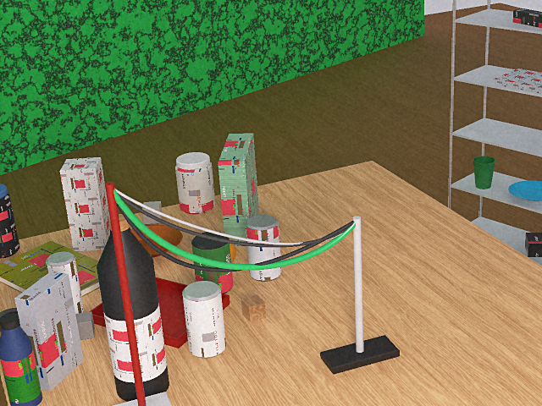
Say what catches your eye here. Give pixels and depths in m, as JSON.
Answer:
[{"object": "box", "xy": [238, 183], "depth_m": 1.842}, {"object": "block", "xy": [253, 308], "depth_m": 1.605}]

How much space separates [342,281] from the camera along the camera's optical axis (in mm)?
1734

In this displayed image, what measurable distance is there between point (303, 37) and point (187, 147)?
146.3 cm

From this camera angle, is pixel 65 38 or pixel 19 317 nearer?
pixel 19 317

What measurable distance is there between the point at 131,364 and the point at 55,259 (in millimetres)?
323

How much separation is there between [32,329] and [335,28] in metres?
4.708

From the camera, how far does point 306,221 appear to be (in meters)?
2.000

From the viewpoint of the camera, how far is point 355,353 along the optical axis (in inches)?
57.97

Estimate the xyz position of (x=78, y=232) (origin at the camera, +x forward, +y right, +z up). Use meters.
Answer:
(1.908, -0.423, -0.064)

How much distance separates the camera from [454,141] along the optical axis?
443.2 centimetres

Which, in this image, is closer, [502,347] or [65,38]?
[502,347]

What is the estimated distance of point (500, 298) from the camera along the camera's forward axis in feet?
5.375

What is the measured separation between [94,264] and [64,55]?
2863 millimetres

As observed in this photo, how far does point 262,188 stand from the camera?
2194 mm

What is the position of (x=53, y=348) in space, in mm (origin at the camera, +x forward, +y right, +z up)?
(1446, -362, -242)

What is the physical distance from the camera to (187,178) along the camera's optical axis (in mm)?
2030

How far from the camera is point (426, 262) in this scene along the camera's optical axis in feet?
5.851

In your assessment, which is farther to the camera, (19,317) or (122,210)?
(19,317)
